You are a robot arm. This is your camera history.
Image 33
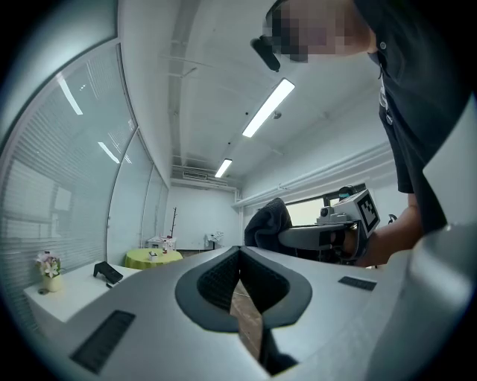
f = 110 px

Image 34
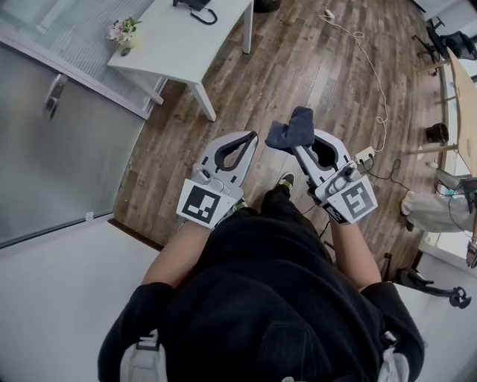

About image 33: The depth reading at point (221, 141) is 9.6ft.
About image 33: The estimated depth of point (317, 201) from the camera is 7.7ft.
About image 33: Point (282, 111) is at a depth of 6.4ft.
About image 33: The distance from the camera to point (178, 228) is 11.5ft.
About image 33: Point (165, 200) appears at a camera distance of 11.0ft.
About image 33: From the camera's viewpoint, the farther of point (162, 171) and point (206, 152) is point (206, 152).
